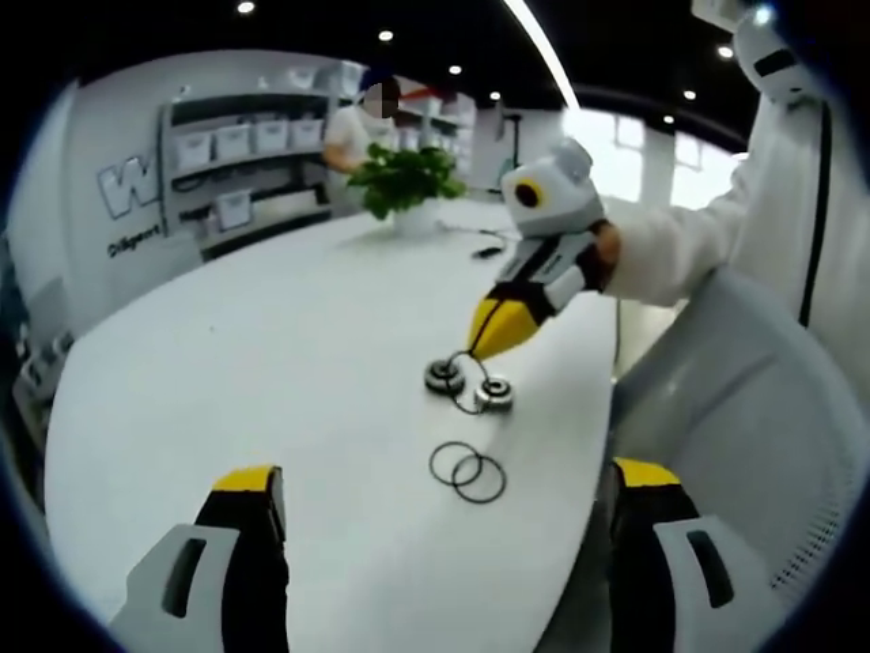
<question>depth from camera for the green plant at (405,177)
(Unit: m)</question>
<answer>About 0.726 metres.</answer>
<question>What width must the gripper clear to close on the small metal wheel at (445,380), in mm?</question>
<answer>About 40 millimetres.</answer>
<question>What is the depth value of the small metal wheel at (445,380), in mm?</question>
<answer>About 289 millimetres.</answer>
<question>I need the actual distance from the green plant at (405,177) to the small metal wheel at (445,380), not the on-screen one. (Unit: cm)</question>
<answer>About 66.3 centimetres.</answer>
